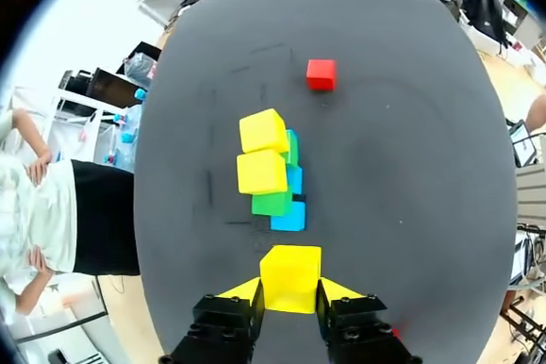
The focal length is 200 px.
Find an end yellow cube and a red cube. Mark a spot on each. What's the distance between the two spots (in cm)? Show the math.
End yellow cube: pixel (289, 269), depth ≈ 10.1 cm
Red cube: pixel (321, 69), depth ≈ 19.0 cm
Gap across the image ≈ 19.5 cm
Depth gap = 19.0 - 10.1 = 8.9 cm
Distance = √(gap across the image² + depth gap²) = √(19.5² + 8.9²) = 21.4 cm
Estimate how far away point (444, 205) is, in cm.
18.3
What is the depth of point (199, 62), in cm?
27.6
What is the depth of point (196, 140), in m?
0.269
